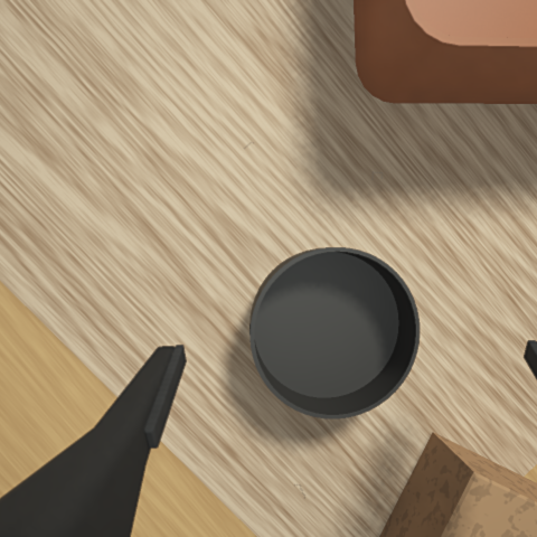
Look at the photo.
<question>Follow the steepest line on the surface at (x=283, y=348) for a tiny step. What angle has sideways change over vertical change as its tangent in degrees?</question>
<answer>90</answer>
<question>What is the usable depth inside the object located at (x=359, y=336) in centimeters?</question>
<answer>1.7</answer>
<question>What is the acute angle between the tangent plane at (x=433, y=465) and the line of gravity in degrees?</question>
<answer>0</answer>
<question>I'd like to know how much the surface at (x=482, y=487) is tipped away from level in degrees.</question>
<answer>1</answer>
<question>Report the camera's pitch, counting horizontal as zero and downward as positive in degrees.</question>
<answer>86</answer>
